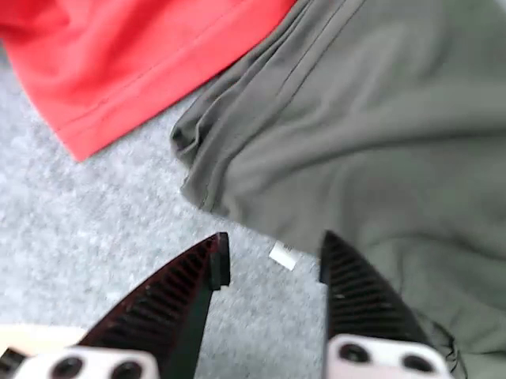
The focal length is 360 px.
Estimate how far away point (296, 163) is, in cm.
18.7
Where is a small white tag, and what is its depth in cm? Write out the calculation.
Location: (281, 255)
Endpoints: (271, 248), (296, 263)
Size in the image = sqrt((296 - 271)**2 + (263 - 248)**2) = 29 px
Real size ~ 1.8 cm
Depth = focal length * real size / size in the image = 360 * 1.8 / 29 = 22.3 cm
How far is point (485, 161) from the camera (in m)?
0.188
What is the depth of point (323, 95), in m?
0.173
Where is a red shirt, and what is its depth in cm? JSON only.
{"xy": [134, 55], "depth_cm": 15.2}
